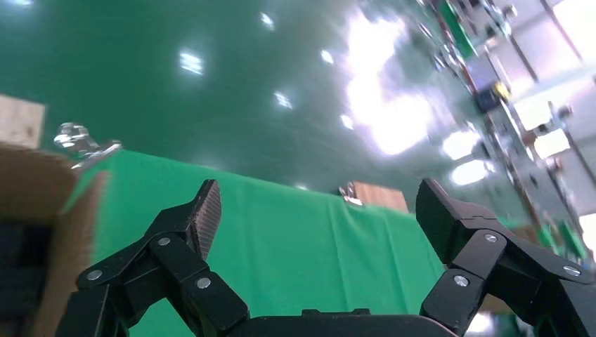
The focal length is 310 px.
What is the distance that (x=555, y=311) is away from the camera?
86 mm

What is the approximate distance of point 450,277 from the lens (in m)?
0.086

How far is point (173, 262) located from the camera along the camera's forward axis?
0.096 metres

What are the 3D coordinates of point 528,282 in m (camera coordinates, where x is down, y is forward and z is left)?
(0.035, 0.096, -0.073)

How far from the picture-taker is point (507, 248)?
0.344ft

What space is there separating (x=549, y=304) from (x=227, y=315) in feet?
0.306

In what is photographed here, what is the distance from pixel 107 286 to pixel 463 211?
0.129m

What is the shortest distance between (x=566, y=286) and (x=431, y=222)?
0.193ft

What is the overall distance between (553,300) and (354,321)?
6.2 cm

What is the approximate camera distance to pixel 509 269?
9.9 cm

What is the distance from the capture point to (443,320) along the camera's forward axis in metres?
0.073

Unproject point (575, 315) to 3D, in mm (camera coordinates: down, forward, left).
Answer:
(36, 77, -70)

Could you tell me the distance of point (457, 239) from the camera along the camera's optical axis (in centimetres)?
12.1

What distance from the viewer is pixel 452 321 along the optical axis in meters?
0.073

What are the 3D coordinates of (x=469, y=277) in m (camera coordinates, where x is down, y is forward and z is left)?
(0.030, 0.086, -0.049)

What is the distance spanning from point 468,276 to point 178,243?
92 millimetres

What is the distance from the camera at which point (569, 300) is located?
3.15 inches
